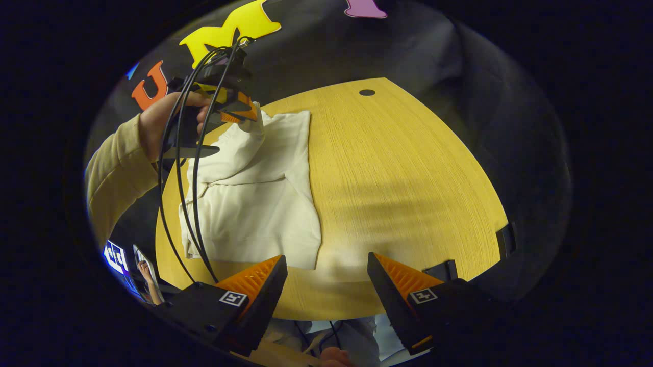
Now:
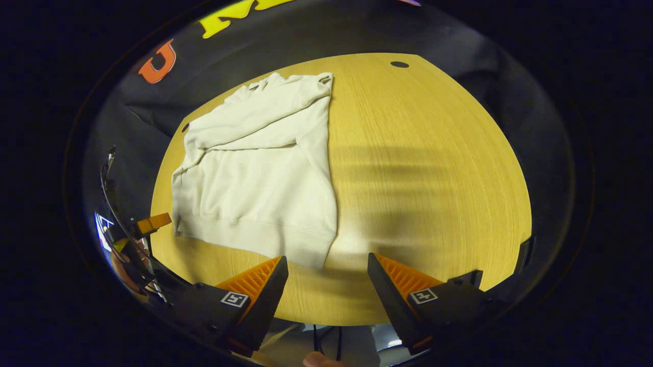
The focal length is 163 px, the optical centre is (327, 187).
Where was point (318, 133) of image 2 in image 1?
[301, 167]
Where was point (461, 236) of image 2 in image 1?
[425, 234]
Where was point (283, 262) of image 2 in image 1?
[282, 261]
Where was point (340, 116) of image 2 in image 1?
[317, 151]
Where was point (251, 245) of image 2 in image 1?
[257, 258]
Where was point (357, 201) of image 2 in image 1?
[334, 216]
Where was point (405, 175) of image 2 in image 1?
[369, 193]
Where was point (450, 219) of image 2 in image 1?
[411, 222]
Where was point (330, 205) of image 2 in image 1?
[315, 221]
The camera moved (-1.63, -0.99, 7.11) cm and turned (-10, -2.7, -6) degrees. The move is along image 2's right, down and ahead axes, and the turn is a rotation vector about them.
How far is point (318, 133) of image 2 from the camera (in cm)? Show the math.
In image 1: (301, 167)
Lens distortion: too large to triangulate
Depth ≈ 23.6 cm
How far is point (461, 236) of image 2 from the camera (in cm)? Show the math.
In image 1: (425, 234)
Lens distortion: too large to triangulate
Depth ≈ 14.9 cm
